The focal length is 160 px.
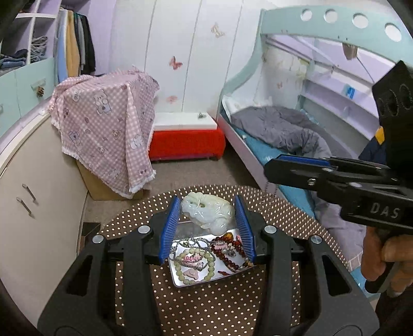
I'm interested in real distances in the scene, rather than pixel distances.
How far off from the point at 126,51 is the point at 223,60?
899mm

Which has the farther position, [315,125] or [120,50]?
[315,125]

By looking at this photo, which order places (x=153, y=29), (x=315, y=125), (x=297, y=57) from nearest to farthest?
1. (x=153, y=29)
2. (x=315, y=125)
3. (x=297, y=57)

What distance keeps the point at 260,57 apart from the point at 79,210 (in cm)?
206.2

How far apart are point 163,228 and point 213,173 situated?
1381 millimetres

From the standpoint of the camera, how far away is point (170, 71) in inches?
49.73

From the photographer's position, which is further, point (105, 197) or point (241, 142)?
point (241, 142)

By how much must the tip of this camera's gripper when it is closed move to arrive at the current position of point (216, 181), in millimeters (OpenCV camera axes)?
(81, 149, 1248)

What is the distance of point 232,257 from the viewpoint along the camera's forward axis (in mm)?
236

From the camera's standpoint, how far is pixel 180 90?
1.402 meters

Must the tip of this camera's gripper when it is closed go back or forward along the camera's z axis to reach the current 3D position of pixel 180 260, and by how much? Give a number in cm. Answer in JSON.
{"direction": "forward", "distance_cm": 8.7}

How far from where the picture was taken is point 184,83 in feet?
4.492

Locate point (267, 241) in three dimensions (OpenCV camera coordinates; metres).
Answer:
(0.032, 0.042, 0.072)

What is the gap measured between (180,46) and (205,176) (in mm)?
1200

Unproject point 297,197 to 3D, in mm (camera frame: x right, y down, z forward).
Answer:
(502, 207, 767)

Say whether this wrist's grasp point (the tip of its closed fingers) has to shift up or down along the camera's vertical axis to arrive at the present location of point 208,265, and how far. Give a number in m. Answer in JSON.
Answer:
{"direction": "down", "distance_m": 0.138}

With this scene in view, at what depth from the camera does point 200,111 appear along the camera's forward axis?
1.597 meters

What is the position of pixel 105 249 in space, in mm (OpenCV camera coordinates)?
(-50, 45, 58)

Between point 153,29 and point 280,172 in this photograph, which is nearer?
point 280,172

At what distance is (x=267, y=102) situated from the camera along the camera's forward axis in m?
1.679

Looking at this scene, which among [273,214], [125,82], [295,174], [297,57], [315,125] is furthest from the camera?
[297,57]

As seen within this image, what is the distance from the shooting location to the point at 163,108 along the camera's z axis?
146.1cm

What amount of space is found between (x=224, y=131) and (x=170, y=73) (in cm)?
75.5

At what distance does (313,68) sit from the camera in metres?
1.476

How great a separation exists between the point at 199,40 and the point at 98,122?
43.67 inches

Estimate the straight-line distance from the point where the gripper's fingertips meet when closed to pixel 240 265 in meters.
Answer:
0.180

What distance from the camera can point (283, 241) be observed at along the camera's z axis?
0.218ft
